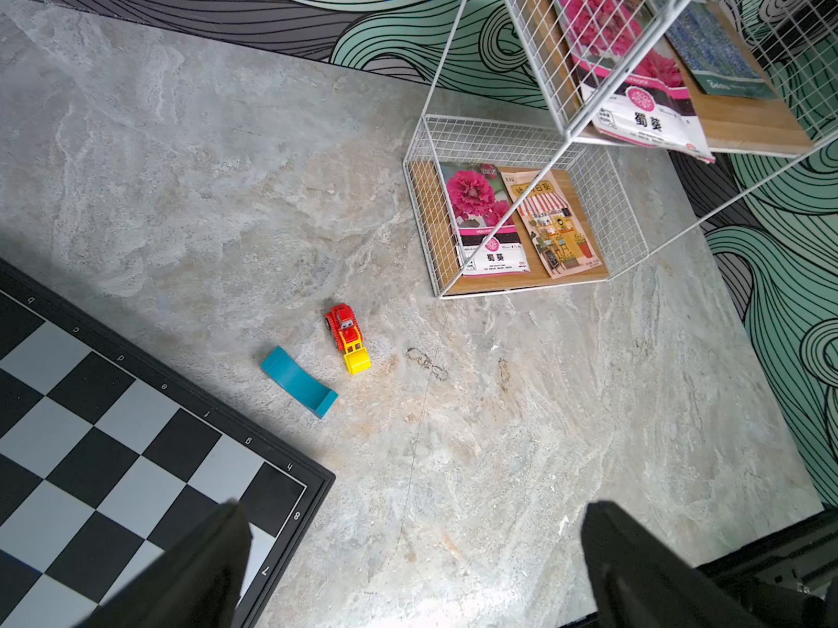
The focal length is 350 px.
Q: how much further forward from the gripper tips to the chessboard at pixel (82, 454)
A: 12.9 cm
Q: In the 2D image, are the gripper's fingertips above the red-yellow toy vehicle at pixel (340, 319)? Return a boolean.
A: false
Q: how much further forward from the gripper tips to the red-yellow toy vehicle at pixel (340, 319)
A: 26.9 cm
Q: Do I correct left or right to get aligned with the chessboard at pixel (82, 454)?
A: left
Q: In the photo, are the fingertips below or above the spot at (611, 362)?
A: below
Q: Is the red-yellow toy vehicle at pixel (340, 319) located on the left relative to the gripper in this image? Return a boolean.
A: true
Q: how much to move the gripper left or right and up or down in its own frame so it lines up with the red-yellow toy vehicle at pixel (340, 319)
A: left 7.9 cm / down 7.9 cm
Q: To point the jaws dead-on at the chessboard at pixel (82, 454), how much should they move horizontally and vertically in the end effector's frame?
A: left 24.8 cm / down 11.3 cm
